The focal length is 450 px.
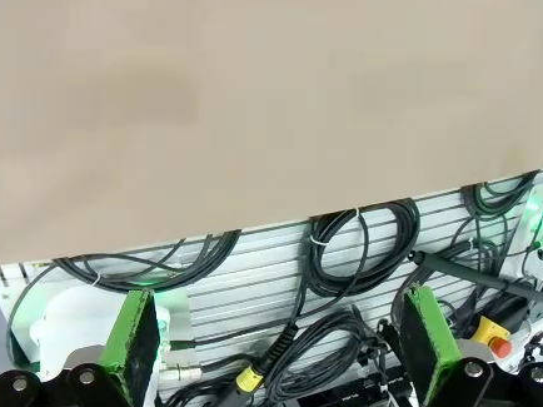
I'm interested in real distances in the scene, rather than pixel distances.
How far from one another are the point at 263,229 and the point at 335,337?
28.4 centimetres

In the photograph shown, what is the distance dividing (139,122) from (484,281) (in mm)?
701

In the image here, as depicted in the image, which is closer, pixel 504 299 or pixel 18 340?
pixel 18 340

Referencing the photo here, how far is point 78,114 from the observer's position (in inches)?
10.54

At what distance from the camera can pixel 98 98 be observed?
26.7 cm

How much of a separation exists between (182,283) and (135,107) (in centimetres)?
30.5

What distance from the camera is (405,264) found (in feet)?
2.293

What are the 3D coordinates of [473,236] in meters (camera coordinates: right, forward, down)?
(0.342, 0.714, 0.059)

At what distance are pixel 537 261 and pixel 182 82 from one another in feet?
2.534

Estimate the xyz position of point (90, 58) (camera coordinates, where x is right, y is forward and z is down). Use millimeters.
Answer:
(-111, 251, -87)

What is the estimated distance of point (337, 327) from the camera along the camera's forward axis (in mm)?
685

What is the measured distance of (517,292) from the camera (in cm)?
84.2

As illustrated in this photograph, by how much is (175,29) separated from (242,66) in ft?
0.168

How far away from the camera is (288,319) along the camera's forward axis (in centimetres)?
66.1

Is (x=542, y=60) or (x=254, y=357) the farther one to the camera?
(x=254, y=357)

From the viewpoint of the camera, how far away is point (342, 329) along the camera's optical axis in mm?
702

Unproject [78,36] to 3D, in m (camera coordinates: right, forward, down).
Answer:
(-0.116, 0.241, -0.098)

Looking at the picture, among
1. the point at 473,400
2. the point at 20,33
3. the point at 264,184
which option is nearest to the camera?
the point at 473,400

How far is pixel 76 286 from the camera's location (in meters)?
0.496

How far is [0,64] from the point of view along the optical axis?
0.232 meters

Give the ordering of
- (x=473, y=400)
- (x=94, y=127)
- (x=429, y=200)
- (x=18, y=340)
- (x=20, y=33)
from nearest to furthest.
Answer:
(x=473, y=400) → (x=20, y=33) → (x=94, y=127) → (x=18, y=340) → (x=429, y=200)

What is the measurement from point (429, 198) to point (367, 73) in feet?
1.196

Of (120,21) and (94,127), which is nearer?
(120,21)
